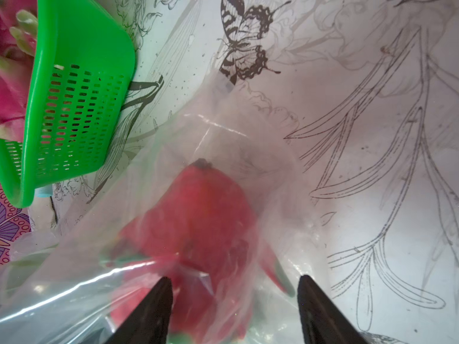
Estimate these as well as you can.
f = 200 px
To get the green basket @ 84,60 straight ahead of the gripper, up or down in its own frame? up
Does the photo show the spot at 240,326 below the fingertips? yes
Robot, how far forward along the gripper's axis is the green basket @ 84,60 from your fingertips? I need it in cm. 15.0
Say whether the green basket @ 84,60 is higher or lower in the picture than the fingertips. higher
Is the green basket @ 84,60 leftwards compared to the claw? yes
